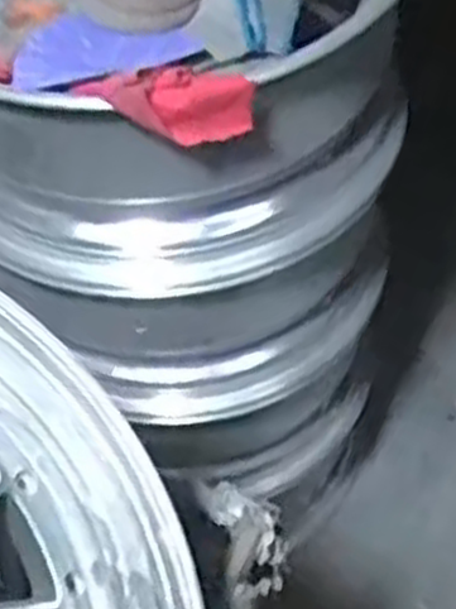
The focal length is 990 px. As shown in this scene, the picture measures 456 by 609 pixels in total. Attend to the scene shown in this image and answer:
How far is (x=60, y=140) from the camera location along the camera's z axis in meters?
0.773

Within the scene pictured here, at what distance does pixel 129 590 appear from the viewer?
1.864 ft

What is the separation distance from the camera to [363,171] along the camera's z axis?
0.953m

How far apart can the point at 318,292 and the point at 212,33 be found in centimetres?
37.5

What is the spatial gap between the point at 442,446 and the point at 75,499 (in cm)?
95.4

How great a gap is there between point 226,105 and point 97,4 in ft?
0.489

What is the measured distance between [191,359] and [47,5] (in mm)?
394

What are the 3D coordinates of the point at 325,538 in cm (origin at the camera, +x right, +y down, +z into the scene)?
(13.4, 32.4, 136.4)

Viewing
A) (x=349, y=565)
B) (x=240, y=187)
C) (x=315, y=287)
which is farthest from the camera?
(x=349, y=565)

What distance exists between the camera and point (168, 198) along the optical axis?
2.732 feet

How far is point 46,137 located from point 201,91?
0.139m

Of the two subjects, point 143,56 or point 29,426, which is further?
point 143,56

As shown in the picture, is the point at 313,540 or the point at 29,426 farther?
the point at 313,540

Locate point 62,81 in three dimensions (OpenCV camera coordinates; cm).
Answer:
(-12.2, -16.4, 72.6)

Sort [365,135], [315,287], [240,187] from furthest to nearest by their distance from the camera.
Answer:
[315,287] → [365,135] → [240,187]

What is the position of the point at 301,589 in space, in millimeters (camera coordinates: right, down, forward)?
(99, 386, 1336)

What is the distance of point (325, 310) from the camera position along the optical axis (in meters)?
1.107

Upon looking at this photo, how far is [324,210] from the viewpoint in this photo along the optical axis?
0.916m

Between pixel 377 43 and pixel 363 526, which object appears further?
pixel 363 526

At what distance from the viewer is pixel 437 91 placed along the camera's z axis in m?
1.798

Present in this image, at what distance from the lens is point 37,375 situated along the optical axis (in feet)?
1.832

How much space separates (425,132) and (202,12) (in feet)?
3.704

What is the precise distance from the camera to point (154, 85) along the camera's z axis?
71.1cm
